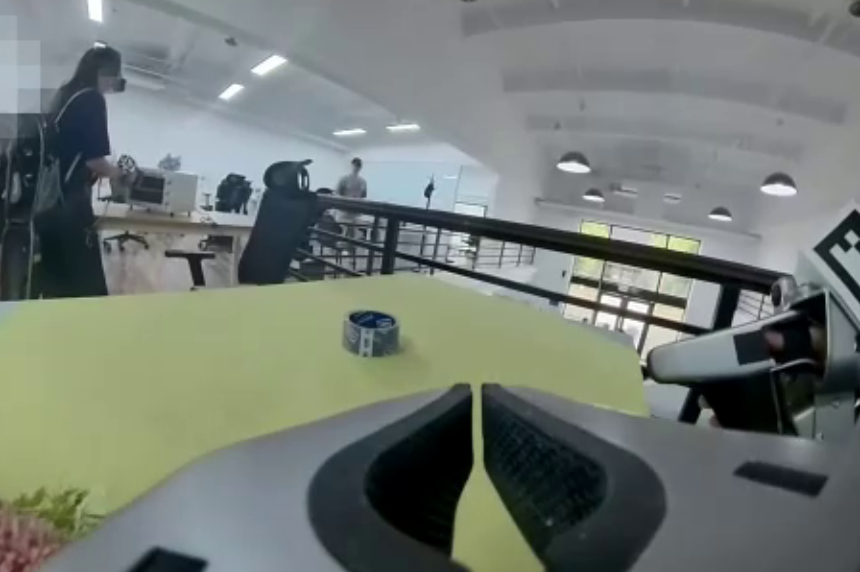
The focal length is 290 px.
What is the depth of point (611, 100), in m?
4.198
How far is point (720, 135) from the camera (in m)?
3.877
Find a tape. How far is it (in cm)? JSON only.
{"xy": [371, 331], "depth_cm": 41.1}
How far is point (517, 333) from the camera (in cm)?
65.1
